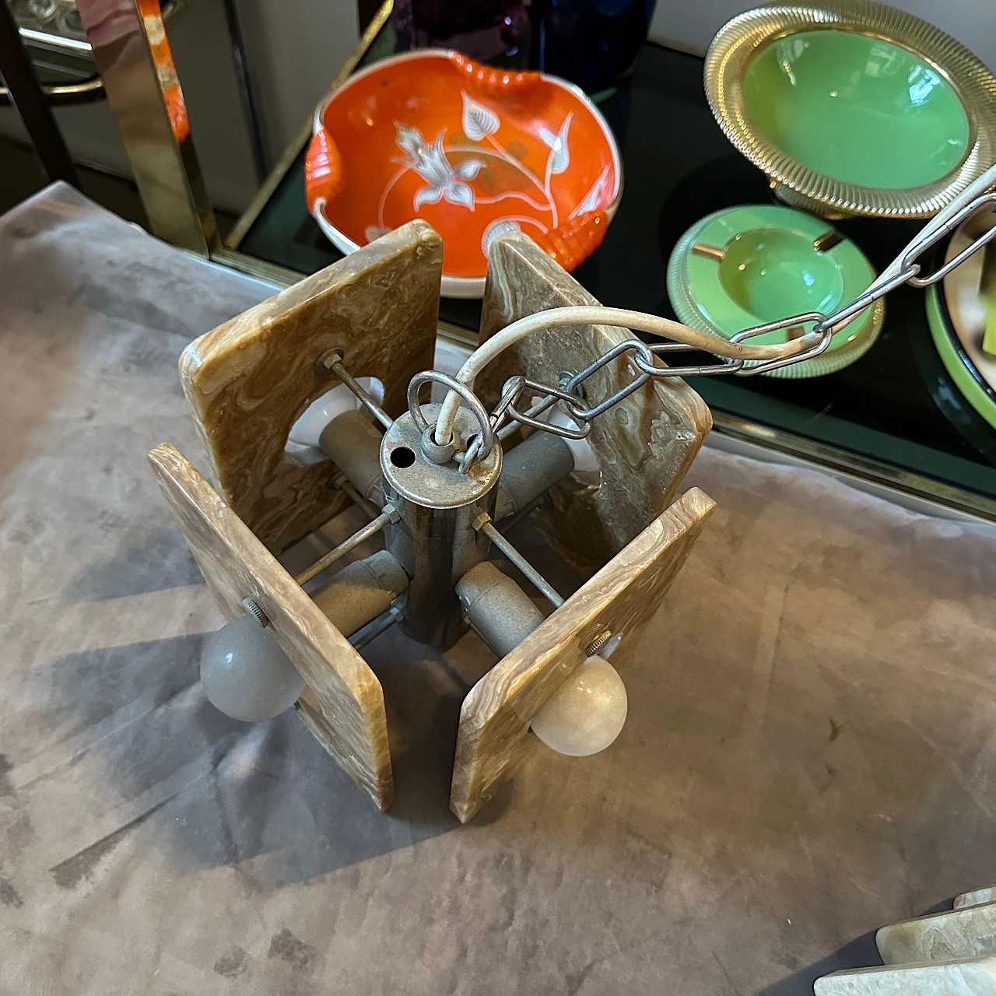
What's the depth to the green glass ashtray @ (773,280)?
65.6 cm
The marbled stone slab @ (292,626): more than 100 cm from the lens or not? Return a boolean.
False
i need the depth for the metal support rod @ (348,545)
49.0 cm
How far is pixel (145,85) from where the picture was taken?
59.8 cm
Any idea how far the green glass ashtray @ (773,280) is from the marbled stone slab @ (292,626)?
37.3 cm
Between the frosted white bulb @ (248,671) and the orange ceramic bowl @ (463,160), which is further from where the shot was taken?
The orange ceramic bowl
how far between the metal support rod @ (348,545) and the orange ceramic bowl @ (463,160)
33.9 cm
